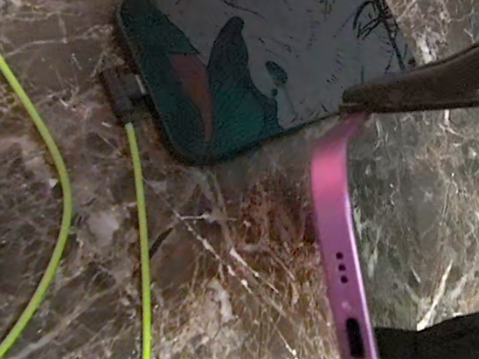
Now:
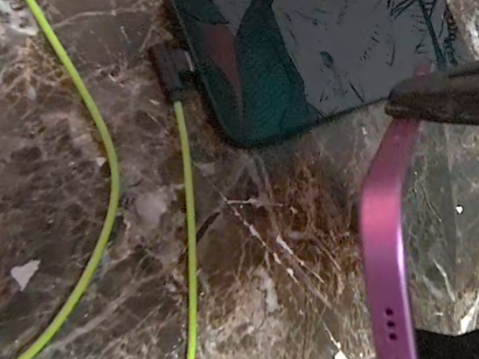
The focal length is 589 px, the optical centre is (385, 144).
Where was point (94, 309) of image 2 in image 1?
[47, 325]
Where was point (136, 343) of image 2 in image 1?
[90, 357]
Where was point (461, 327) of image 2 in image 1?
[418, 327]
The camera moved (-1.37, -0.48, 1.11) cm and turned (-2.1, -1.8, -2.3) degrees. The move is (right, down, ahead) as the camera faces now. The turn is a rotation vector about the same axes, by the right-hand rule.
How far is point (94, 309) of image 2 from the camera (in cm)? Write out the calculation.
Match in image 1: (47, 325)
Lens distortion: small, but non-square pixels can throw off triangulation
Estimated depth ≈ 18.0 cm
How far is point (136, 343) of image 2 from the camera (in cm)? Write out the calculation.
Match in image 1: (90, 357)
Lens distortion: small, but non-square pixels can throw off triangulation
Estimated depth ≈ 18.4 cm
